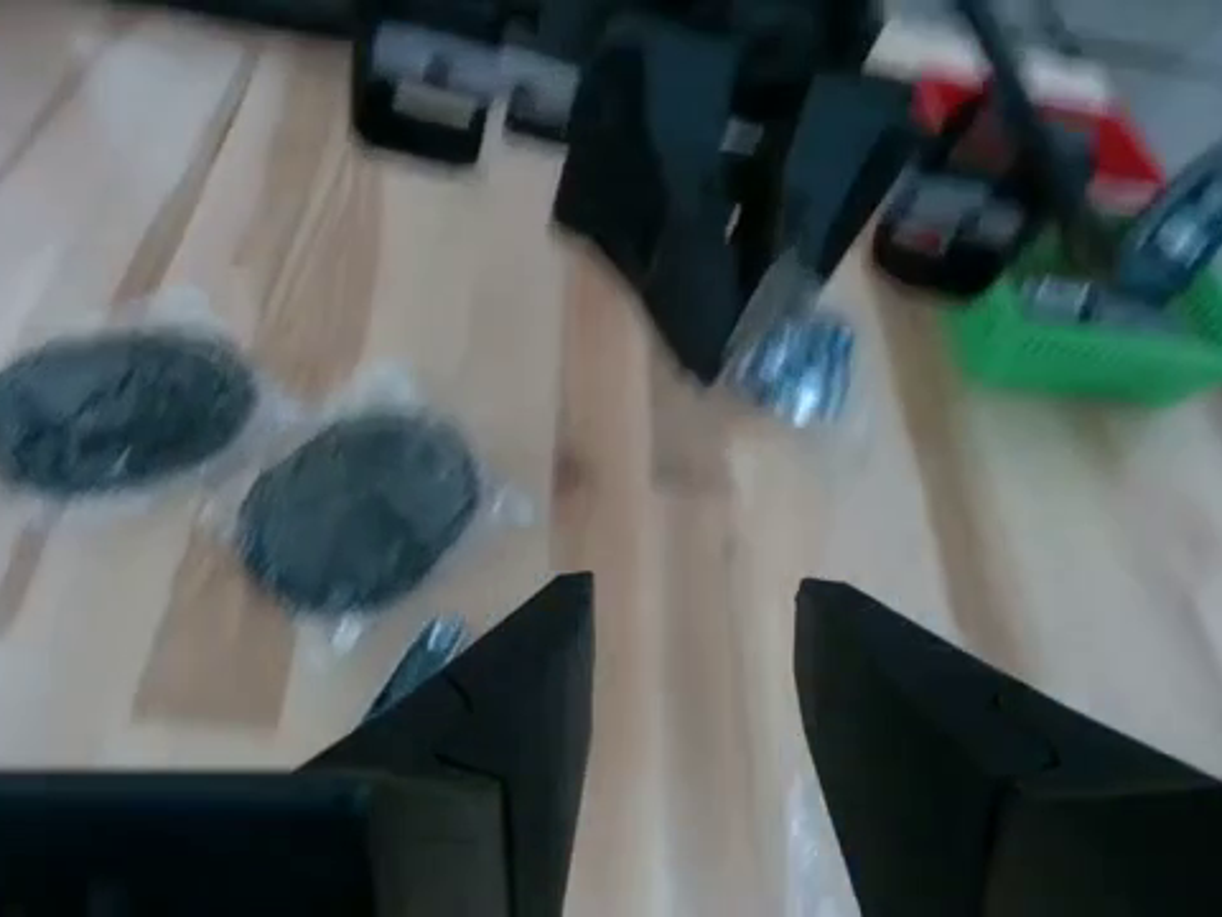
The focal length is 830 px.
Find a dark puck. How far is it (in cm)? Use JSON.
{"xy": [357, 510], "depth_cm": 31.2}
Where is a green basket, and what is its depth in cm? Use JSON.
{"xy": [1060, 357], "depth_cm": 41.8}
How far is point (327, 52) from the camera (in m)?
0.488
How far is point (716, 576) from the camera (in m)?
0.343
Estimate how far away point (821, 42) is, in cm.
19.9
